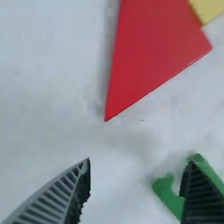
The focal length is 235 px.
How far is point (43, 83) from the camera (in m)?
0.13
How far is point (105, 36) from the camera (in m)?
0.13
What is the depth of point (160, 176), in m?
0.14
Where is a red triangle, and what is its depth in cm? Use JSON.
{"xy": [156, 47], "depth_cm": 11.6}
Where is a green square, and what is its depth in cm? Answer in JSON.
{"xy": [166, 190], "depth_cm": 13.7}
